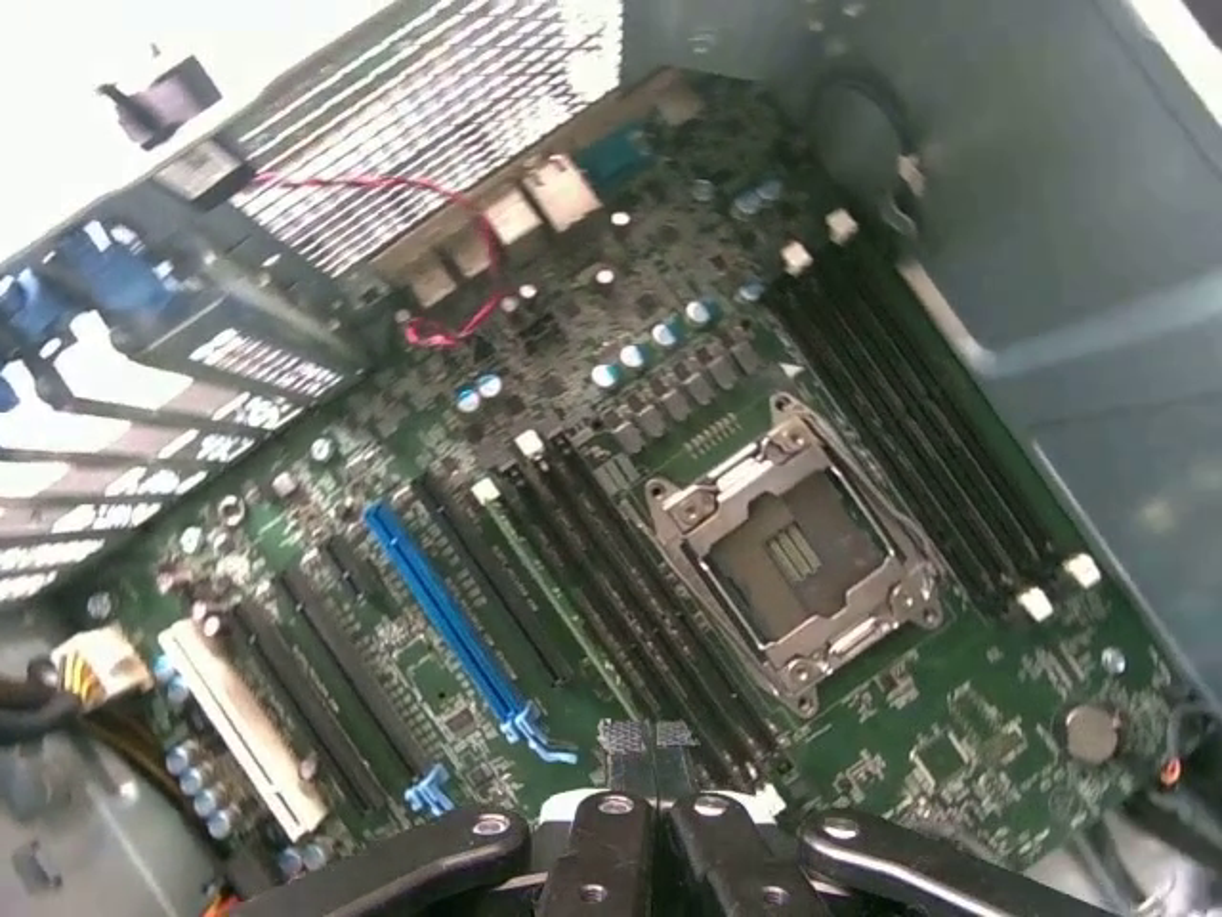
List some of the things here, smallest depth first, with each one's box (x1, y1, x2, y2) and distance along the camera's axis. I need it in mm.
- green motherboard: [59, 80, 1174, 867]; 276 mm
- silver CPU socket: [645, 394, 943, 716]; 278 mm
- red wire: [256, 172, 504, 348]; 281 mm

